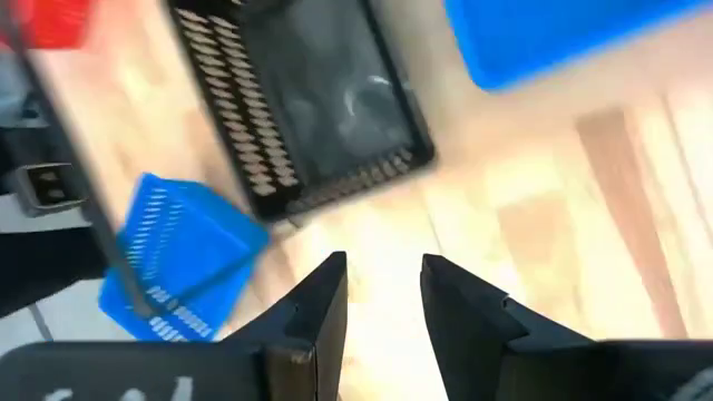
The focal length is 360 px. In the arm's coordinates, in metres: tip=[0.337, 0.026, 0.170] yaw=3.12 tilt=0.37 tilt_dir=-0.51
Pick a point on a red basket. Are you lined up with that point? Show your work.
Red basket: pixel (52, 18)
Going straight down, the gripper lands at: (443, 188)
Gap right in the image ≈ -0.326 m
Gap up in the image ≈ 0.137 m
Image right, in the arm's axes = (cos(yaw), sin(yaw)) = (cos(3.12), sin(3.12)) = (-1.000, 0.022)
Image up, in the arm's axes = (-sin(yaw), cos(yaw)) = (-0.022, -1.000)
Move = gap right × image right + gap up × image up = -0.326 × (-1.000, 0.022) + 0.137 × (-0.022, -1.000) = (0.323, -0.144) m
New position = tip + move = (0.337, 0.026) + (0.323, -0.144) = (0.660, -0.118) m
Length of the move = √(0.323² + (-0.144)²) = 0.354 m
Lined up (within 0.02 m)? 0.354 ≥ 0.02, so no
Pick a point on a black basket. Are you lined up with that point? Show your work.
Black basket: pixel (310, 157)
Going straight down, the gripper lands at: (443, 188)
Gap right in the image ≈ -0.099 m
Gap up in the image ≈ 0.022 m
Image right, in the arm's axes = (cos(yaw), sin(yaw)) = (cos(3.12), sin(3.12)) = (-1.000, 0.022)
Image up, in the arm's axes = (-sin(yaw), cos(yaw)) = (-0.022, -1.000)
Move = gap right × image right + gap up × image up = -0.099 × (-1.000, 0.022) + 0.022 × (-0.022, -1.000) = (0.099, -0.024) m
New position = tip + move = (0.337, 0.026) + (0.099, -0.024) = (0.436, 0.002) m
Length of the move = √(0.099² + (-0.024)²) = 0.102 m
Lined up (within 0.02 m)? 0.102 ≥ 0.02, so no
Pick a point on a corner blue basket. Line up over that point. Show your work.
Corner blue basket: pixel (194, 243)
Going straight down, the gripper lands at: (443, 188)
Gap right in the image ≈ -0.231 m
Gap up in the image ≈ -0.064 m
Image right, in the arm's axes = (cos(yaw), sin(yaw)) = (cos(3.12), sin(3.12)) = (-1.000, 0.022)
Image up, in the arm's axes = (-sin(yaw), cos(yaw)) = (-0.022, -1.000)
Move = gap right × image right + gap up × image up = -0.231 × (-1.000, 0.022) + (-0.064) × (-0.022, -1.000) = (0.232, 0.059) m
New position = tip + move = (0.337, 0.026) + (0.232, 0.059) = (0.569, 0.085) m
Length of the move = √(0.232² + 0.059²) = 0.239 m
Lined up before moving (within 0.02 m)? 0.239 ≥ 0.02, so no
